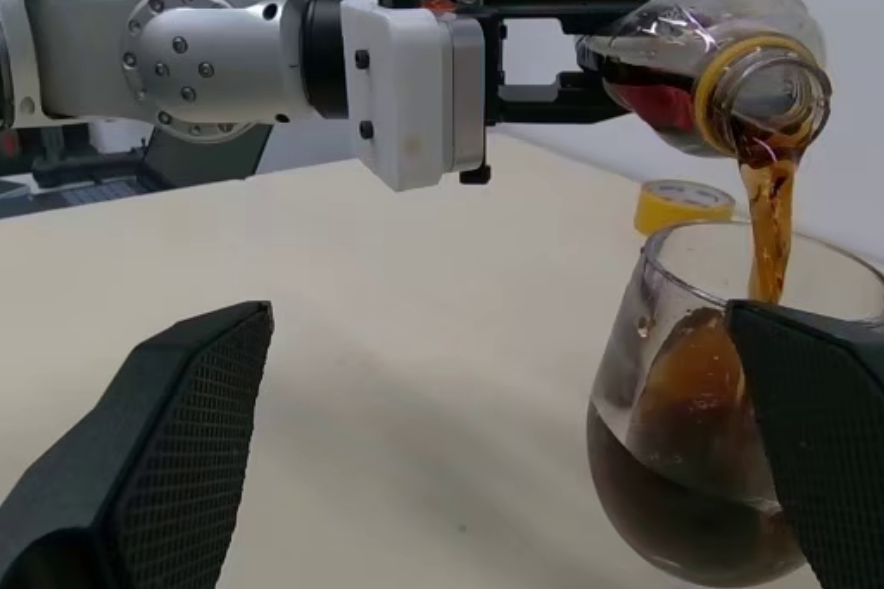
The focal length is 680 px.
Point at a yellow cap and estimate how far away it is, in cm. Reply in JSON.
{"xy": [667, 201], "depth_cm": 59.4}
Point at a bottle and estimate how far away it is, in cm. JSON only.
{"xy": [712, 59], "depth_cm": 16.2}
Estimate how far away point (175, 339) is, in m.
0.079
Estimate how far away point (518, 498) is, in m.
0.309
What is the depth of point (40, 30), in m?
0.228
